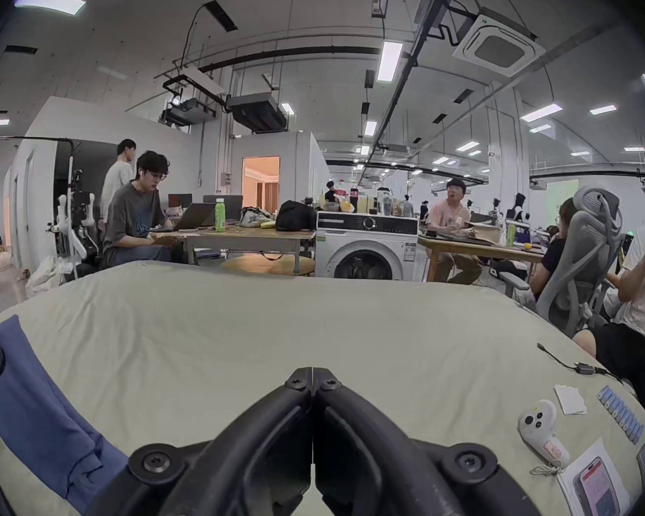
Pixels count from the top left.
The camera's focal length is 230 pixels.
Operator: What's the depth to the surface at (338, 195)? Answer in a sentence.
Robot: The distance between the camera and the surface at (338, 195) comes out to 156.8 cm.
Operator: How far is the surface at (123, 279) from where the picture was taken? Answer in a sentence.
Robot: Relative to the camera, the surface at (123, 279) sits at a depth of 71.6 cm.
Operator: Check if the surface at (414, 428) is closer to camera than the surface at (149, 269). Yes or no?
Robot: Yes
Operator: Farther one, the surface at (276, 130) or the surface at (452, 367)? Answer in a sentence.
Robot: When the surface at (276, 130) and the surface at (452, 367) are compared by camera distance, the farther is the surface at (276, 130).
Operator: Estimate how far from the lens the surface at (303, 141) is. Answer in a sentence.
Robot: Seen from the camera, the surface at (303, 141) lies at a depth of 575.3 cm.
